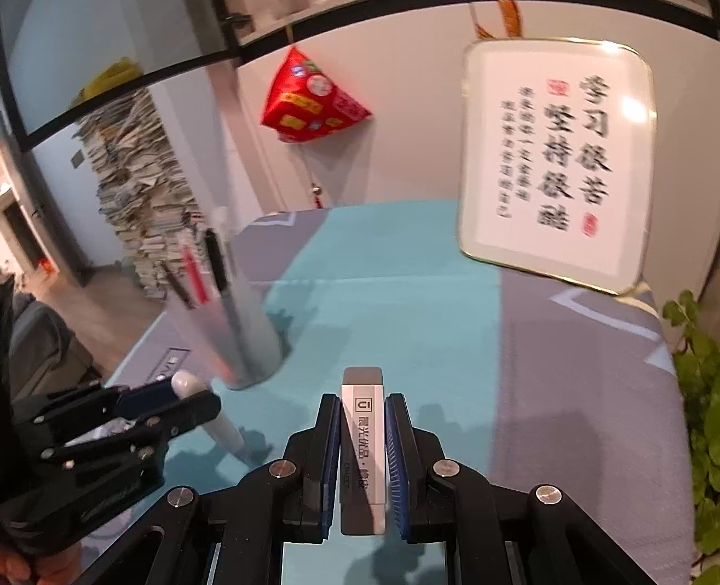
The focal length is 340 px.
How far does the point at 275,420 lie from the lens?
24.5 cm

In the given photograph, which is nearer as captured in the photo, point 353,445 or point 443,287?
point 353,445

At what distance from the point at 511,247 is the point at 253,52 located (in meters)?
0.698

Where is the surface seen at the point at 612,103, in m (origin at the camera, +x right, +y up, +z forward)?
(0.223, 0.175, 0.202)

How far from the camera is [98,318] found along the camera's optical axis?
1749mm

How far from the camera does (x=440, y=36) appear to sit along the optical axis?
1.484 ft

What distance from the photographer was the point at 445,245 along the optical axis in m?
0.372

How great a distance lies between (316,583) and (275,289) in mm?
312

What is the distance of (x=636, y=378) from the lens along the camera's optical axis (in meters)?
0.183

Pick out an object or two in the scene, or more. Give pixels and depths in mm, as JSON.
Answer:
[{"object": "boxed eraser", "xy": [363, 447], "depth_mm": 106}]

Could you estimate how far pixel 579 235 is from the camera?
0.851 ft

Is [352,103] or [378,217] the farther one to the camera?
[352,103]

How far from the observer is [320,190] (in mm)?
634

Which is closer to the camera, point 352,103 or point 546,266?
point 546,266

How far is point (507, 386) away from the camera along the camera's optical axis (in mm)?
217

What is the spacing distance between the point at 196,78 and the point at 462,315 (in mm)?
749

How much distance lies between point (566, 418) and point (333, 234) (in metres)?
0.366

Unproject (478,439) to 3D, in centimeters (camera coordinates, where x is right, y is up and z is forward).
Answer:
(7.7, -9.4, 19.4)
